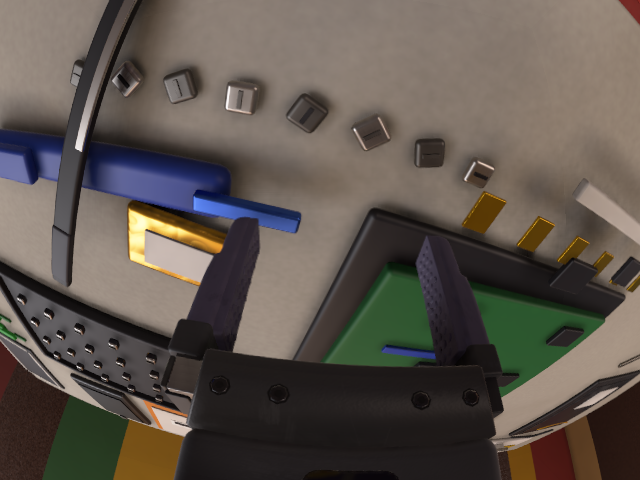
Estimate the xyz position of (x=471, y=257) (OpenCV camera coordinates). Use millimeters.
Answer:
(85, 10, 162)

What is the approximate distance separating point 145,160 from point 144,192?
0.054 ft

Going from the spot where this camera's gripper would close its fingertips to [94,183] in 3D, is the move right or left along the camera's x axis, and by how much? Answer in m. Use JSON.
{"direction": "left", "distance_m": 0.125}

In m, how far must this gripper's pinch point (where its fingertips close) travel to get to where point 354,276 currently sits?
0.051

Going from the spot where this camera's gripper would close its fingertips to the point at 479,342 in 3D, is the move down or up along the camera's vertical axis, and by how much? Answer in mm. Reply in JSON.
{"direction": "down", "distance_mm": 31}

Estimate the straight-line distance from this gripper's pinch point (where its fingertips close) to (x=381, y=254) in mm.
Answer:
41

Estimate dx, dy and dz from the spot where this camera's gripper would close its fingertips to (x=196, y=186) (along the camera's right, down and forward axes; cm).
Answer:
(-6.4, -2.5, 0.1)

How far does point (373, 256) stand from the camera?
16.4cm

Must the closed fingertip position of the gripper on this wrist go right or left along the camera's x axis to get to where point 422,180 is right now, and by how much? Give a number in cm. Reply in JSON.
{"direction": "right", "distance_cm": 4.0}

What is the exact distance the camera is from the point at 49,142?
0.117 meters

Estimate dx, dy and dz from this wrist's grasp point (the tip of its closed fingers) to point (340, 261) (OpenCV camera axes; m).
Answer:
(0.003, 0.012, 0.049)

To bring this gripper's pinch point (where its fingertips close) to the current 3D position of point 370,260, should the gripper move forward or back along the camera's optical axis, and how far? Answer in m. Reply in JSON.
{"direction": "forward", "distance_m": 0.036}

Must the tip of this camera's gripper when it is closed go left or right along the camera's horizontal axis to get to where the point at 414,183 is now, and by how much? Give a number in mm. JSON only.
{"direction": "right", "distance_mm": 36}

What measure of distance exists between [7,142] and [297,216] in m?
0.181

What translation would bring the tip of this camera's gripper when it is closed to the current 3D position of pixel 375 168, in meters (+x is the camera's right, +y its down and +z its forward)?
(0.016, -0.033, 0.009)

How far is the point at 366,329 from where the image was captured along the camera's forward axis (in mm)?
194

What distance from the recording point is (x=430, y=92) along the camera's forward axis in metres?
0.113

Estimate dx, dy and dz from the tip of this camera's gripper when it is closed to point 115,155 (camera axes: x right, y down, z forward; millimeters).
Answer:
(-106, -41, -7)

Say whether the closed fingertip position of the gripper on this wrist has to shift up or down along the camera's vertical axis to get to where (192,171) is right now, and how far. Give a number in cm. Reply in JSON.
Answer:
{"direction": "up", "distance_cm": 3.1}

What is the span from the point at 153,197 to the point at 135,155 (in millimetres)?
22
